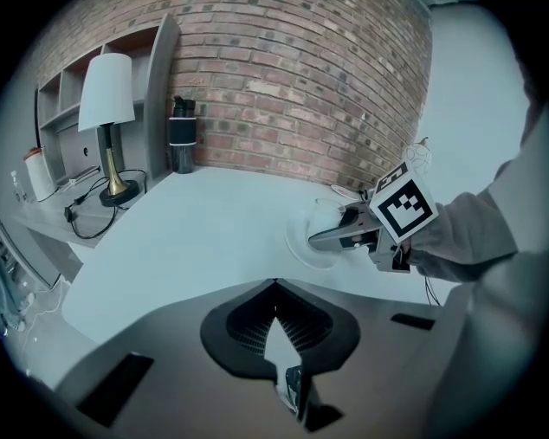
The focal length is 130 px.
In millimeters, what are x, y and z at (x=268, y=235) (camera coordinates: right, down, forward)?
(-11, 33, 256)

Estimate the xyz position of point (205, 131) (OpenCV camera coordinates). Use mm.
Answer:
(-267, -342, 414)

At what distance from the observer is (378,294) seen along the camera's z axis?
187mm

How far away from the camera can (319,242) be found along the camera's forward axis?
209 mm

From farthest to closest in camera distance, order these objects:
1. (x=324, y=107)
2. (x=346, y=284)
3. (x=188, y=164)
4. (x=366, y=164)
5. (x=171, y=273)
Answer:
(x=366, y=164) > (x=324, y=107) > (x=188, y=164) > (x=346, y=284) > (x=171, y=273)

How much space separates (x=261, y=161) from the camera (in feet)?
1.751

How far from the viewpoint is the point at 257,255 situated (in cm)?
21.0

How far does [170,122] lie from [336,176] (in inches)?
29.33

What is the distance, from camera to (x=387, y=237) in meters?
0.142

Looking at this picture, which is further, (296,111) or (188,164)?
(296,111)

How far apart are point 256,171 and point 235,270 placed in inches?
18.74

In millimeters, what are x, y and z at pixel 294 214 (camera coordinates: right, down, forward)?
(54, -14, 342)

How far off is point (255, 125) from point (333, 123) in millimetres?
345

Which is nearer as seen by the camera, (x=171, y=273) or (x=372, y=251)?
(x=171, y=273)

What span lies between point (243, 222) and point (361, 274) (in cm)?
26.3

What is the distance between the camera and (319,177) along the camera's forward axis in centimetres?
62.6

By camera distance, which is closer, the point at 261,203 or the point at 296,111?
the point at 261,203

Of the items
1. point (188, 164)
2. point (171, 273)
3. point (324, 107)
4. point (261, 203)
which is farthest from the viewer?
point (324, 107)

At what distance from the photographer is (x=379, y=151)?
577mm

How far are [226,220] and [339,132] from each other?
611 millimetres

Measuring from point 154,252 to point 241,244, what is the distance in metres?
0.143

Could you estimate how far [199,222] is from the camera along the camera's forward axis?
0.238 metres

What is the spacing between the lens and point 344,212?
0.691ft
